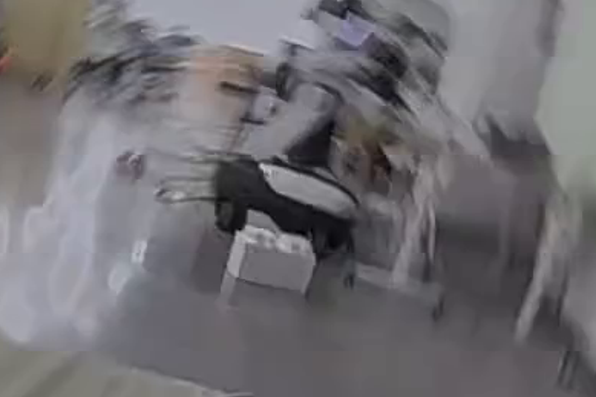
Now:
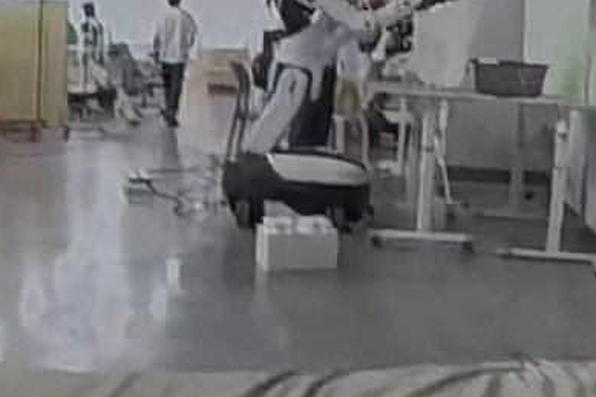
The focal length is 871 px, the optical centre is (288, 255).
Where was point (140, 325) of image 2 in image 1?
[94, 298]
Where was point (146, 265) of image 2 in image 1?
[115, 241]
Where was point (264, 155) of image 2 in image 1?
[260, 163]
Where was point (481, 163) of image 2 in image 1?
[471, 226]
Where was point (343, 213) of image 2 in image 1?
[325, 241]
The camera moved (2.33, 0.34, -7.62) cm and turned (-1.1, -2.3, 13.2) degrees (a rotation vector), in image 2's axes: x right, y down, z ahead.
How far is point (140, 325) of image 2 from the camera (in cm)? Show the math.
Match in image 1: (94, 298)
Lens distortion: small
Corrected for the turn = (94, 298) rotated by (1.1, 2.3, -13.2) degrees = (143, 320)
Shift in y = 320 - 325 = -5 px, too small to triangulate
Depth ≈ 290.6 cm
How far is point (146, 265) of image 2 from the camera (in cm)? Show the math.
Match in image 1: (115, 241)
Lens distortion: small
Corrected for the turn = (115, 241) rotated by (1.1, 2.3, -13.2) degrees = (150, 260)
Shift in y = 260 - 265 = -5 px, too small to triangulate
Depth ≈ 366.5 cm
